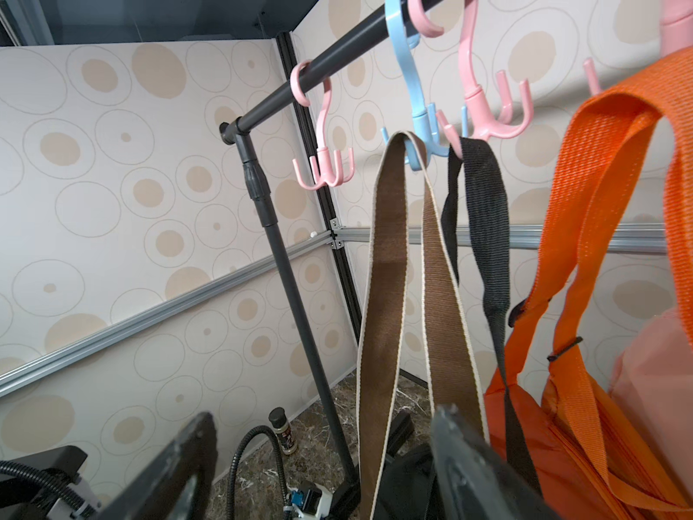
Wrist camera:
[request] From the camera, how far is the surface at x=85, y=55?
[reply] I'd estimate 52.4 cm.
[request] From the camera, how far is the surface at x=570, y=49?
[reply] I'd estimate 39.2 cm.
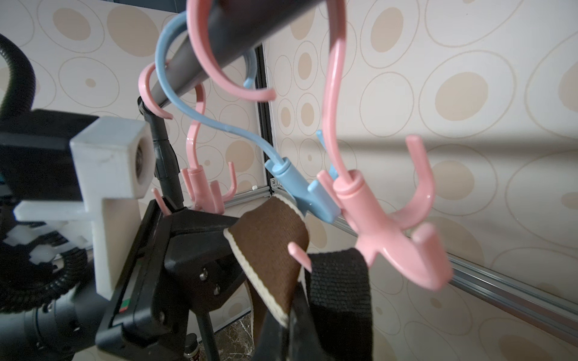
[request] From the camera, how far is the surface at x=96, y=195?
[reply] I'd estimate 8.8 cm.
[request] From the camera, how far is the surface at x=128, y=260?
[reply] I'd estimate 12.7 cm.
